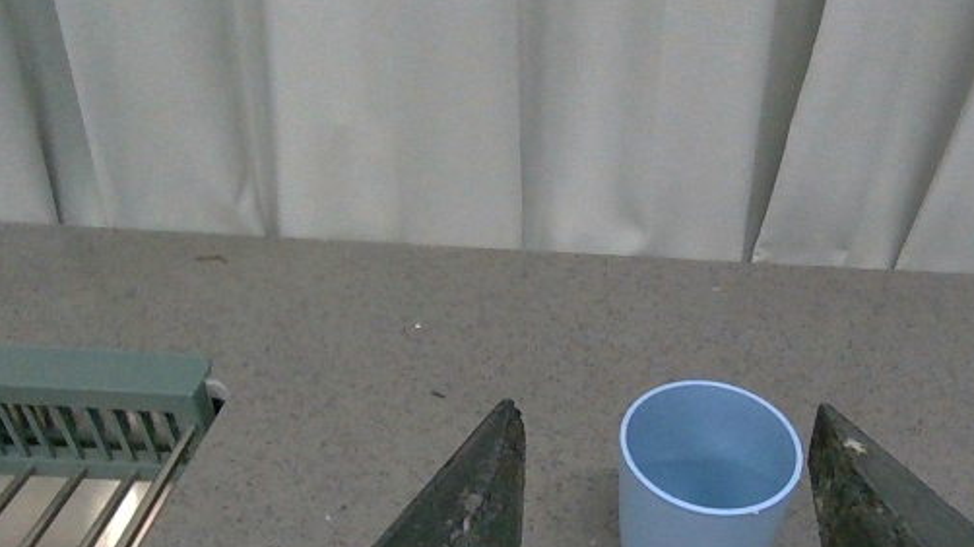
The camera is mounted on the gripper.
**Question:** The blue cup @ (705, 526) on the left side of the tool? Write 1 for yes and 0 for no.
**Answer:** 0

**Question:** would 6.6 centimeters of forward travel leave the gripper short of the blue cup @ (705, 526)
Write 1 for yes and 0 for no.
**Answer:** 1

